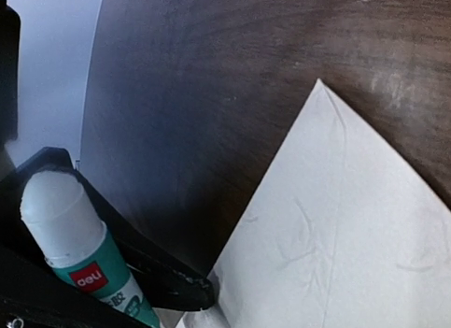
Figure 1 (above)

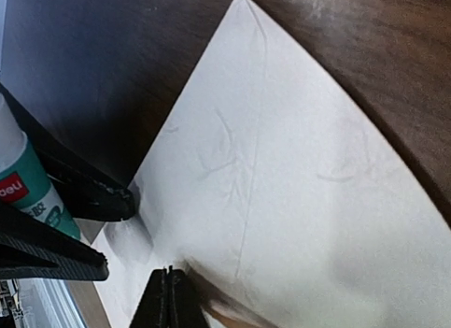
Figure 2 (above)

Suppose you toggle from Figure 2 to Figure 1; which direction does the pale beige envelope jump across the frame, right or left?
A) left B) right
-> B
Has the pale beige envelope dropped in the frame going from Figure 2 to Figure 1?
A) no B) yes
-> B
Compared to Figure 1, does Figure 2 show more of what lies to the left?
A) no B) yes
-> A
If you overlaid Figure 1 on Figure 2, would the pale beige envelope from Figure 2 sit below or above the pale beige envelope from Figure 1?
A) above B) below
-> A
